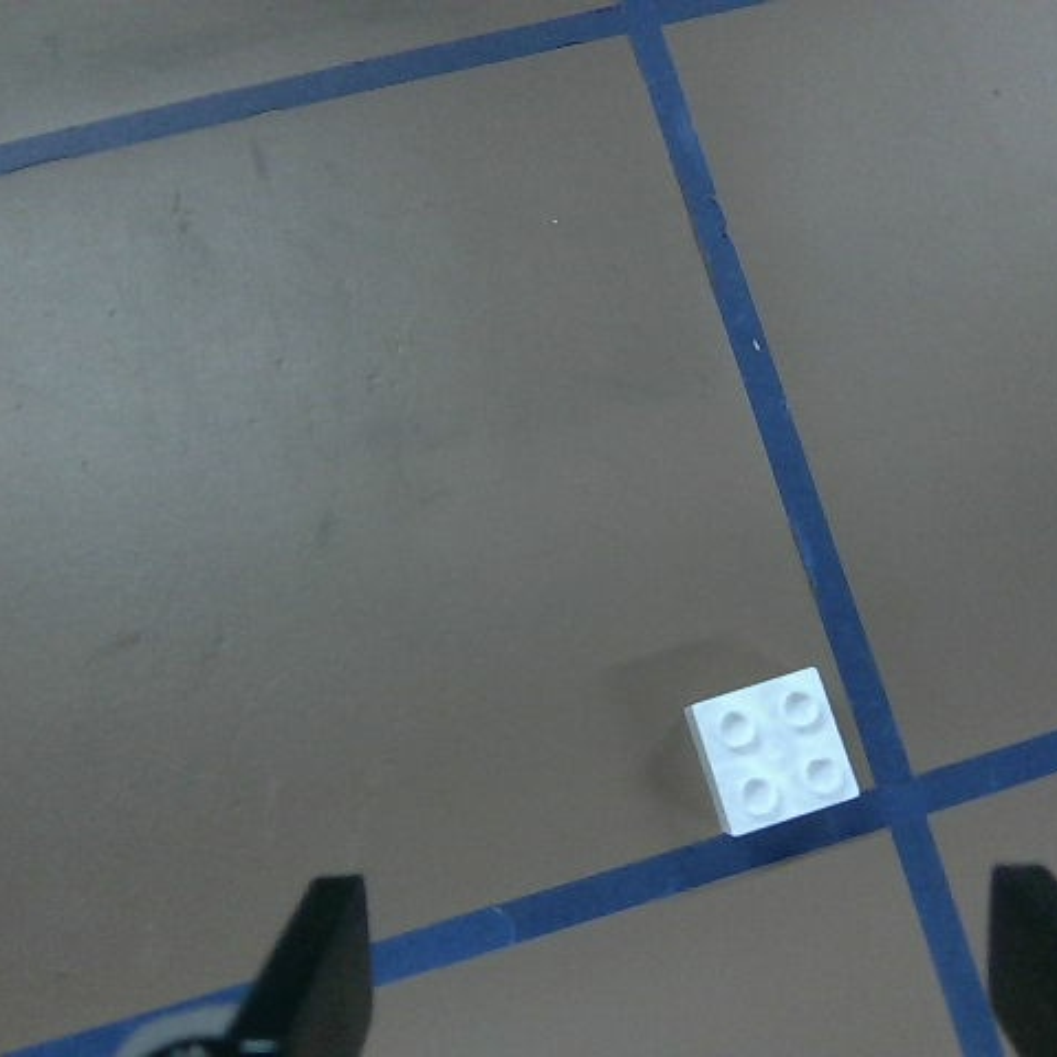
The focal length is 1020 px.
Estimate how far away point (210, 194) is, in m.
0.29
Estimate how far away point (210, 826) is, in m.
0.25
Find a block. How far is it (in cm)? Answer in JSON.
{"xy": [771, 747], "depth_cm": 24.2}
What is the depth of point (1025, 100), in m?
0.30
